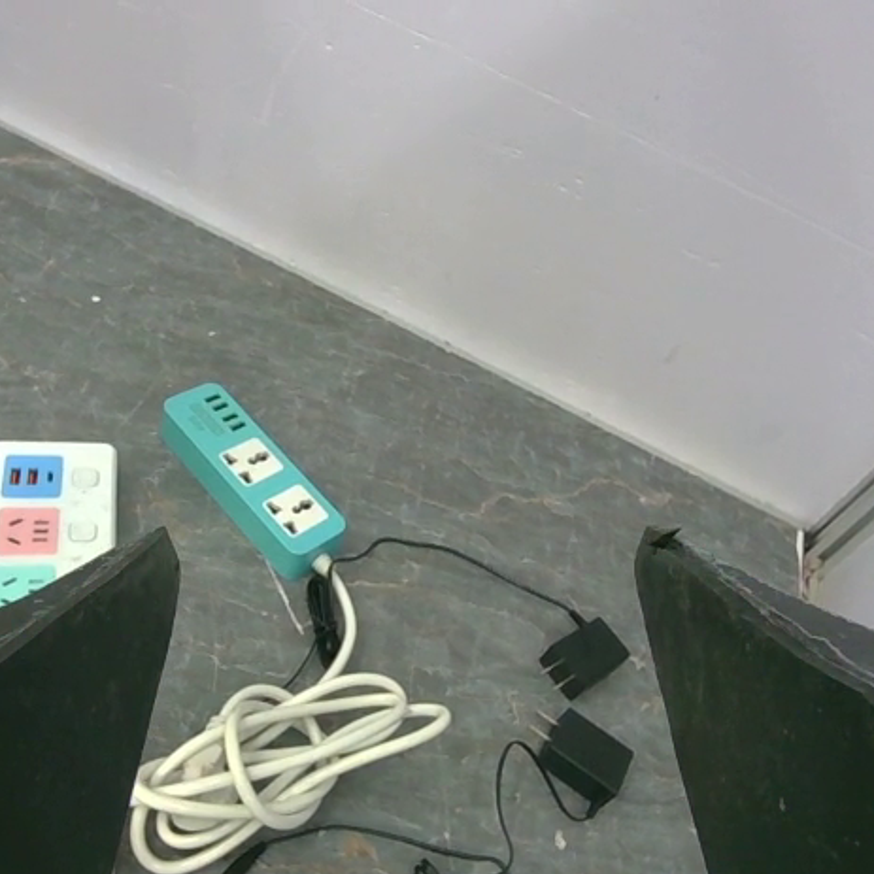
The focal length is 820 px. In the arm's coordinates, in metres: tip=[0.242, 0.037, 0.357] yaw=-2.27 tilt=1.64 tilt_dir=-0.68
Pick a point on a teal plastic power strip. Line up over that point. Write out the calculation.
Teal plastic power strip: at (282, 510)
Going straight down, the gripper lands: below the picture
Gap right in the picture ≈ 0.000 m
Gap up in the picture ≈ 0.260 m
Picture right, in the arm's axes = (cos(yaw), sin(yaw)) = (cos(-2.27), sin(-2.27)) = (-0.644, -0.765)
Picture up, in the arm's axes = (-sin(yaw), cos(yaw)) = (0.765, -0.644)
Move = gap right * picture right + gap up * picture up = 0.000 * (-0.644, -0.765) + 0.260 * (0.765, -0.644) = (0.199, -0.167) m
Target = tip + move = (0.242, 0.037) + (0.199, -0.167) = (0.441, -0.130) m
Distance to move = sqrt(0.199^2 + (-0.167)^2) = 0.260 m
Already lined up (within 0.02 m)? 0.260 >= 0.02, so no
